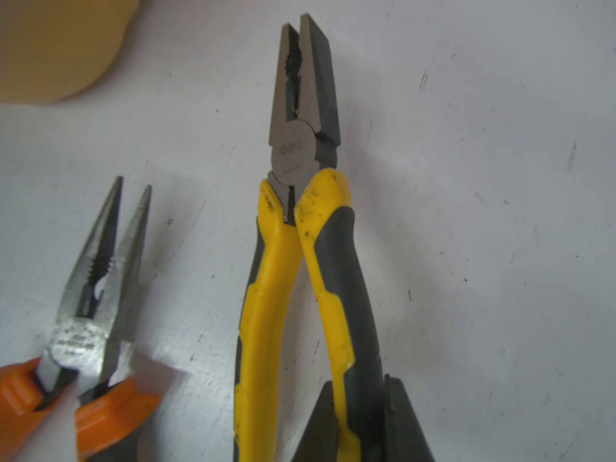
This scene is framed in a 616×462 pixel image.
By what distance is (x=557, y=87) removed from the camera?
15.7 cm

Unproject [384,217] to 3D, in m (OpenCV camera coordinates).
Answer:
(0.044, -0.007, 0.141)

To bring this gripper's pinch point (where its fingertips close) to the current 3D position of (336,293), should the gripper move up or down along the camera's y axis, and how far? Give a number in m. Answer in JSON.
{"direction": "up", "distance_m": 0.037}

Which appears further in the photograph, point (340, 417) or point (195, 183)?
point (195, 183)

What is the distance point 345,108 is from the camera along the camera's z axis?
0.143 m

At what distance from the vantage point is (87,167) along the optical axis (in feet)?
0.432

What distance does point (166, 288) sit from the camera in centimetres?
12.9

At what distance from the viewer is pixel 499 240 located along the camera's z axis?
0.144 metres

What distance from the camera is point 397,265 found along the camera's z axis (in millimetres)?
139

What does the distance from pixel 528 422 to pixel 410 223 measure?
0.427ft

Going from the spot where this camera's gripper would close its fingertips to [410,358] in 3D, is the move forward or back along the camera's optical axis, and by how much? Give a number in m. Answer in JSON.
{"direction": "forward", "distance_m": 0.042}

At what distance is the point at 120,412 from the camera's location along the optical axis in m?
0.107

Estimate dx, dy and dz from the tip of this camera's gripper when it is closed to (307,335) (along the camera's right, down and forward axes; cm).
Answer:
(-1.6, -0.4, 3.8)

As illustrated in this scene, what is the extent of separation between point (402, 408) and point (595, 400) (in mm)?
180

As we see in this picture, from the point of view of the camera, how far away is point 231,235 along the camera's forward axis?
0.435 feet

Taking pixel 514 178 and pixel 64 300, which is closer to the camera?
pixel 64 300

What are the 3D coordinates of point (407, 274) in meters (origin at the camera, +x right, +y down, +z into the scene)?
(0.056, 0.023, 0.138)

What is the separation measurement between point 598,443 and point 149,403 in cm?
25.2

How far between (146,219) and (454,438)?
0.188 metres

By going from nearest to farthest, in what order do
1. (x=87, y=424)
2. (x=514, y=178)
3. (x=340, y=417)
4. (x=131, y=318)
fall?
(x=340, y=417) < (x=87, y=424) < (x=131, y=318) < (x=514, y=178)

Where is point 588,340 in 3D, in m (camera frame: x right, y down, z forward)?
(0.177, 0.064, 0.141)

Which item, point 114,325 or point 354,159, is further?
point 354,159

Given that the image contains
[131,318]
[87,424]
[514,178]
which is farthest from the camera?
[514,178]

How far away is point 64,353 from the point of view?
0.110 meters

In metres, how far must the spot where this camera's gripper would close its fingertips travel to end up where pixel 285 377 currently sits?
0.046

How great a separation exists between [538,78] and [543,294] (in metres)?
0.133

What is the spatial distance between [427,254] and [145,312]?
0.145 m
